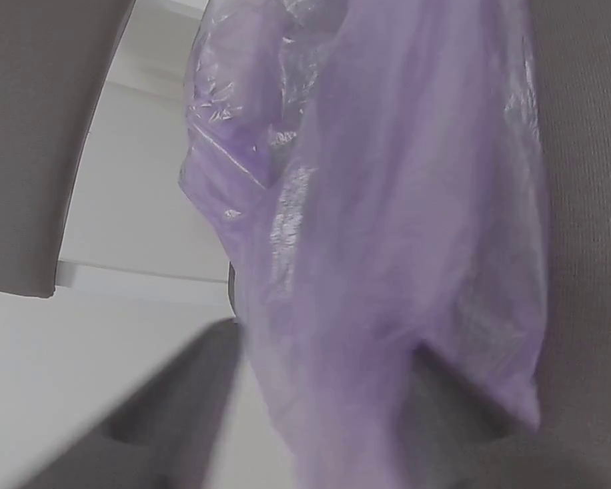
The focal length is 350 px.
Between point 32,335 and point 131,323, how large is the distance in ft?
0.64

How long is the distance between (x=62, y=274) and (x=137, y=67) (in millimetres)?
393

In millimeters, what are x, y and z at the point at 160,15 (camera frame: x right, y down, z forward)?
(-184, -271, 343)

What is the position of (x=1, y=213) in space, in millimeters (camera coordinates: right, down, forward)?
(-269, -10, 249)

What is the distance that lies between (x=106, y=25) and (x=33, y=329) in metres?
0.57

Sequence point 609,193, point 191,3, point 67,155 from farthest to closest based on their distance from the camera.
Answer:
point 191,3, point 67,155, point 609,193

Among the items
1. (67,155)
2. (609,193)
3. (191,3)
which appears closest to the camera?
(609,193)

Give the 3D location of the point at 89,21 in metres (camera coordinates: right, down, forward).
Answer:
(-0.226, -0.213, 0.265)

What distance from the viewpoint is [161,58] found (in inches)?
19.52

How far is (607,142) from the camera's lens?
81 millimetres

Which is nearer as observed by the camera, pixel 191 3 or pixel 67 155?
pixel 67 155

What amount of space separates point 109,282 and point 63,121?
0.16 metres

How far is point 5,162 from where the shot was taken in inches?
9.71

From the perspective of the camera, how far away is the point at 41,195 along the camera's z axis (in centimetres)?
26.5

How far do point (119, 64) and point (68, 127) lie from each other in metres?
0.31

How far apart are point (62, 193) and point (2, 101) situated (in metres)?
0.11

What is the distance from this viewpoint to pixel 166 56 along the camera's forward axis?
0.49 m

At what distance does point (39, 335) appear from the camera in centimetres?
56.9

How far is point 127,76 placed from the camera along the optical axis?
0.52 metres

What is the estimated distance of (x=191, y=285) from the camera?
352 mm

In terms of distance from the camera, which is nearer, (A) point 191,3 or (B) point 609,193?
(B) point 609,193

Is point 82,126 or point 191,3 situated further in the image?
point 191,3

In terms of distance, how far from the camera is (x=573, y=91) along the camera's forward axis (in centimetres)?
8.8
